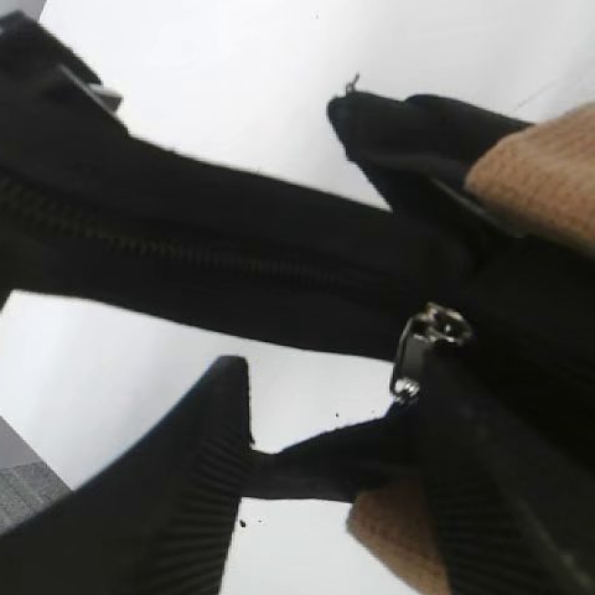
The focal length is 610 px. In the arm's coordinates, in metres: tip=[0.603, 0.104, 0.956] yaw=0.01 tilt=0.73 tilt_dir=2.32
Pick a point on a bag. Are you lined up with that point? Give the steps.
Bag: pixel (550, 453)
Spot straight below the gripper: (534, 360)
Error right in the image ≈ 0.045 m
Error up in the image ≈ -0.002 m
Image right, in the arm's axes = (cos(yaw), sin(yaw)) = (cos(0.01), sin(0.01)) = (1.000, 0.010)
Image up, in the arm's axes = (-sin(yaw), cos(yaw)) = (-0.010, 1.000)
Move = error right * image right + error up * image up = 0.045 * (1.000, 0.010) + (-0.002) * (-0.010, 1.000) = (0.045, -0.002) m
Target = tip + move = (0.603, 0.104) + (0.045, -0.002) = (0.648, 0.102) m
Length of the move = sqrt(0.045^2 + (-0.002)^2) = 0.045 m
Lined up (within 0.02 m)? 0.045 >= 0.02, so no
